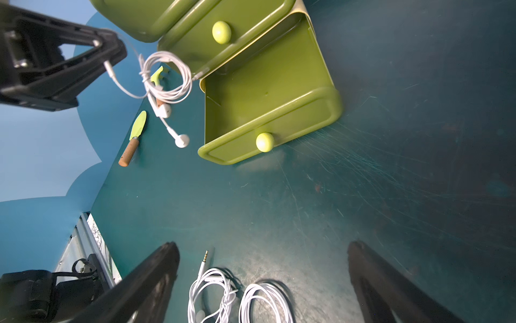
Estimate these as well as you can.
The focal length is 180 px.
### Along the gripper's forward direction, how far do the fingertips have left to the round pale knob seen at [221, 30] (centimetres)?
~20.1 cm.

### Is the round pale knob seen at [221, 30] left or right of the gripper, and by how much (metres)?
Left 0.047 m.

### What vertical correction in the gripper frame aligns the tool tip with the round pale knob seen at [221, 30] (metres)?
Up 0.114 m.

